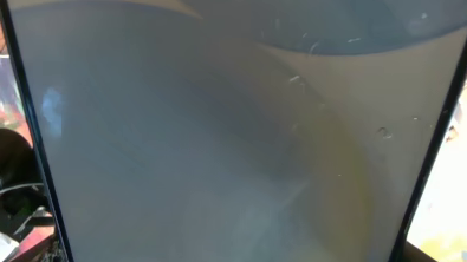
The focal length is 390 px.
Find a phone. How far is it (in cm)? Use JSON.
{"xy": [244, 39], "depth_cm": 5.9}
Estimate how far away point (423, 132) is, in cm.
6.6
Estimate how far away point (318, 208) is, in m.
0.08
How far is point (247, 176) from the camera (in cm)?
7.3
